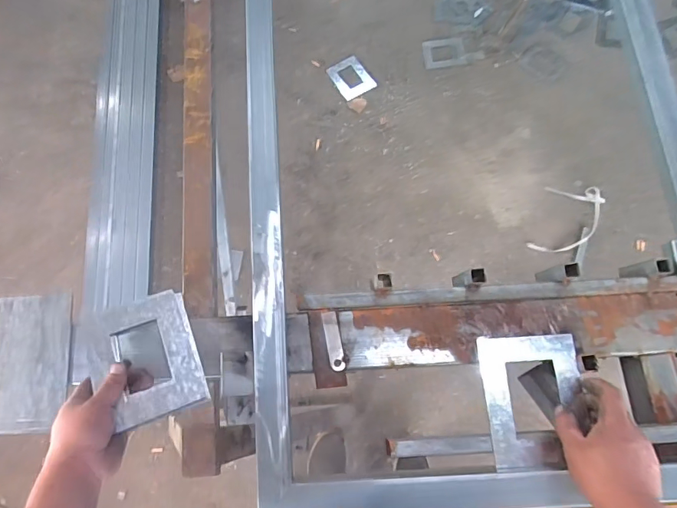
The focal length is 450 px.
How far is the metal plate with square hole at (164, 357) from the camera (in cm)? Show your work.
Endpoints: (71, 380), (194, 339)
True size ≈ 16.4 cm
Size in pixels = √((194 − 71)² + (380 − 339)²) = 130 px
Distance from the camera = focal length × true size / size in pixels = 450 × 16.4 / 130 = 56.8 cm
